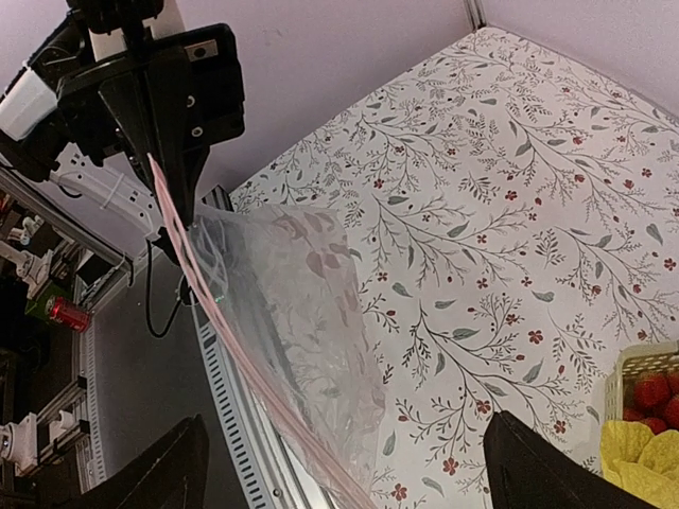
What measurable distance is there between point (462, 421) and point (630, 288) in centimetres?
24.9

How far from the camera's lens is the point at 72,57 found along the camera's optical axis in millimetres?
193

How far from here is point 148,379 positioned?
573 millimetres

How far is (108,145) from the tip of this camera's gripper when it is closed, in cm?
19.8

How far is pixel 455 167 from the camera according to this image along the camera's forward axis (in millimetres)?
516

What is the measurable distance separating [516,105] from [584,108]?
0.118 m

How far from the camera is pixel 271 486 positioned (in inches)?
15.38

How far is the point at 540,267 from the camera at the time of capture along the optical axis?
0.390 metres

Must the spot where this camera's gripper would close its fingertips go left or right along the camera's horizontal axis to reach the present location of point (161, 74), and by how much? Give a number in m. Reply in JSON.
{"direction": "left", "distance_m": 0.084}

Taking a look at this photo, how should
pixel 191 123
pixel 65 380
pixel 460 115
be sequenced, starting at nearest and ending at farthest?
pixel 191 123
pixel 460 115
pixel 65 380

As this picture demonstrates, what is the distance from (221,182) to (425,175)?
1.498 ft

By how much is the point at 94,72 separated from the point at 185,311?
1.767ft

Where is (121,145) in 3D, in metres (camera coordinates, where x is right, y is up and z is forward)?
(-0.129, 0.063, 0.179)

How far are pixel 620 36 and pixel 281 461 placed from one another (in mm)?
825

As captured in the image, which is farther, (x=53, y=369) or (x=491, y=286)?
(x=53, y=369)

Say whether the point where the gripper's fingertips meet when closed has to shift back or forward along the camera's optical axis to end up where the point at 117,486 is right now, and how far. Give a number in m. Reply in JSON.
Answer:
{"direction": "back", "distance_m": 0.038}

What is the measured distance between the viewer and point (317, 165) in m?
0.650

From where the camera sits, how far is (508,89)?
55.0 cm

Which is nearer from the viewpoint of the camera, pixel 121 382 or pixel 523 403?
pixel 523 403

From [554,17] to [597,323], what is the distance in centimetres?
57.1

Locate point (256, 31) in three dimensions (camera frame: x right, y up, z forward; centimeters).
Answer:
(-15.7, 41.0, 57.1)

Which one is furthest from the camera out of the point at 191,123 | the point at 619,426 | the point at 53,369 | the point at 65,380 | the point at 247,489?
the point at 53,369

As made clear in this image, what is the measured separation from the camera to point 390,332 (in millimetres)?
435

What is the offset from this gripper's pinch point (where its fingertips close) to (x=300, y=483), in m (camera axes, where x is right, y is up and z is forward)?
(-0.050, -0.228, 0.286)

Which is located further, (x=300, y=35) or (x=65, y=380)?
(x=65, y=380)

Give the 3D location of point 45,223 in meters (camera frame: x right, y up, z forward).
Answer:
(-1.072, 0.109, 1.006)

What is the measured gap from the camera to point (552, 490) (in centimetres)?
5.5
